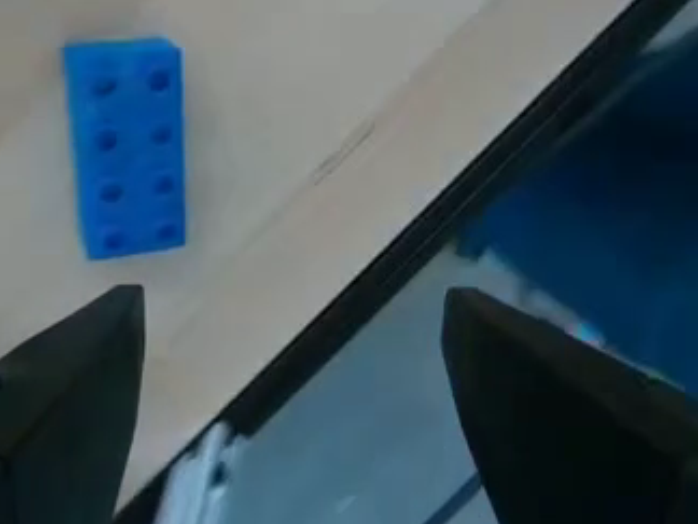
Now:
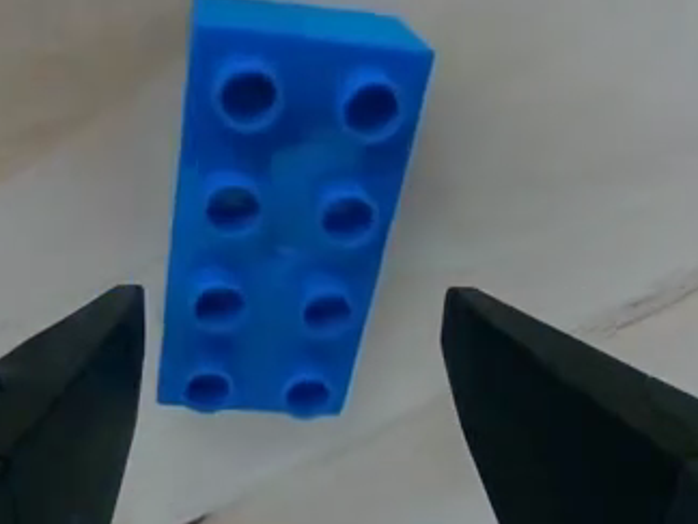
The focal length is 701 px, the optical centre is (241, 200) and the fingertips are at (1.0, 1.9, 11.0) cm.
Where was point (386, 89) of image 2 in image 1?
[163, 71]
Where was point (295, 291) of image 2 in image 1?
[146, 177]
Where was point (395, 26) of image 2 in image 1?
[161, 41]
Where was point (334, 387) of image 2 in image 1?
[179, 225]
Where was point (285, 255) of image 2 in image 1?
[137, 160]
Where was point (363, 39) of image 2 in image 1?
[144, 48]
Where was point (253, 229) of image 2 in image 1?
[118, 150]
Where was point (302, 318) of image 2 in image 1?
[153, 190]
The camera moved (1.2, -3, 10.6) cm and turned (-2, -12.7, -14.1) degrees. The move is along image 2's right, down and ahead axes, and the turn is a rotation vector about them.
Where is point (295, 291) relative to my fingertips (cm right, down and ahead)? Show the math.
In image 1: (146, 177)
Lens distortion: small
With the camera's turn undone = (146, 177) rotated by (2, 12.7, 14.1) degrees = (312, 149)
Shift in y = 149 - 291 = -142 px
Pixels from centre = 149 - 200 = -51 px
Depth = (focal length * move down - pixels from centre * move ahead) / shift = (701 * (-3) - (-51) * 10.6) / (-142) = (-2103 - (-540.6)) / (-142) = -1562.4 / (-142) = 11.0 cm
Right of the camera = (x - centre x) * depth / focal length = (295 - 241) * 11.0 / 701 = 0.8 cm
Down from the camera = (y - centre y) * depth / focal length = (291 - 200) * 11.0 / 701 = 1.4 cm
Offset = (right, down, depth) - fingertips = (0.8, 1.4, 11.0) - (1.0, 1.9, 11.0) = (-0.2, -0.5, 0.0) cm
Between the fingers? yes
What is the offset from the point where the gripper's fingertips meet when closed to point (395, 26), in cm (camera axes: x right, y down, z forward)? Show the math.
In image 1: (161, 41)
Lens distortion: small, but the shift is too small to rely on once the turn is undone
Depth ~ 10.2 cm
Right of the camera = (x - centre x) * depth / focal length = (395 - 241) * 10.2 / 701 = 2.2 cm
Down from the camera = (y - centre y) * depth / focal length = (26 - 200) * 10.2 / 701 = -2.5 cm
Offset = (right, down, depth) - fingertips = (2.2, -2.5, 10.2) - (1.0, 1.9, 11.0) = (1.2, -4.4, -0.8) cm
Between the fingers? no
